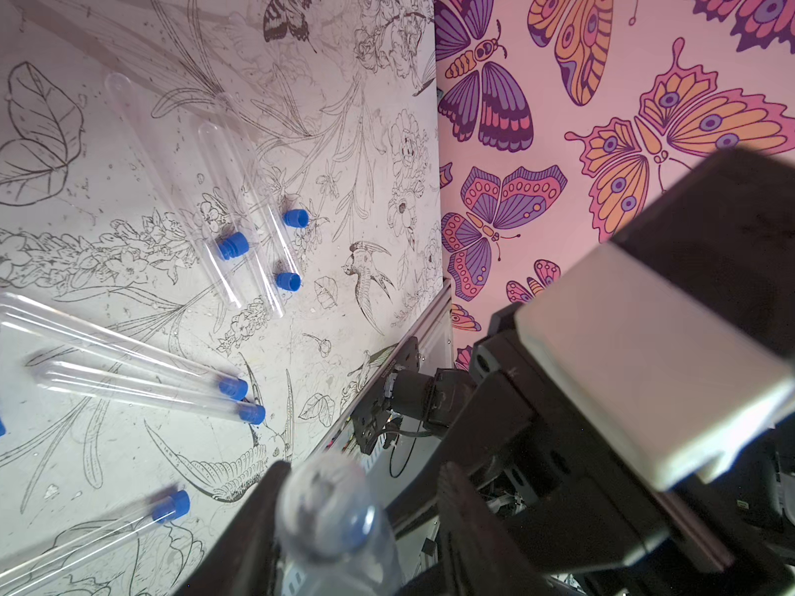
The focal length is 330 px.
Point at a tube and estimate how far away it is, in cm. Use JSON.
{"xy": [65, 377], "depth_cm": 17.9}
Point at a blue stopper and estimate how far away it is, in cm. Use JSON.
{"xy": [297, 216], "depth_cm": 29.5}
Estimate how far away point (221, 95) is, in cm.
23.9
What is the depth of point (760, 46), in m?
0.409
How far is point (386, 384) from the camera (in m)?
0.501
